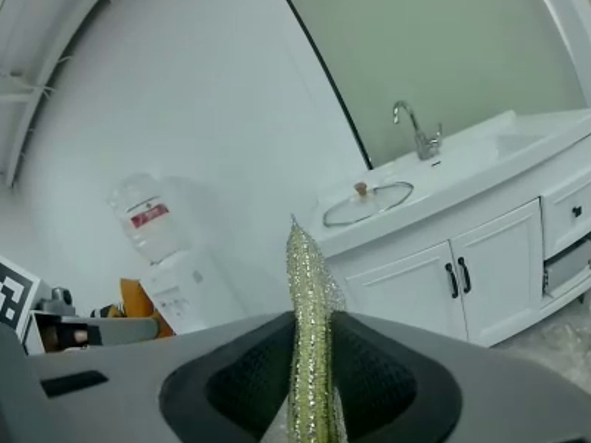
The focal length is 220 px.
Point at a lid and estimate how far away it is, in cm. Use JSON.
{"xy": [367, 208], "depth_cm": 68.1}
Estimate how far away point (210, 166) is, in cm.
108.9
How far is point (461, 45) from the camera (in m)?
0.88
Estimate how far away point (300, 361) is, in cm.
8.8
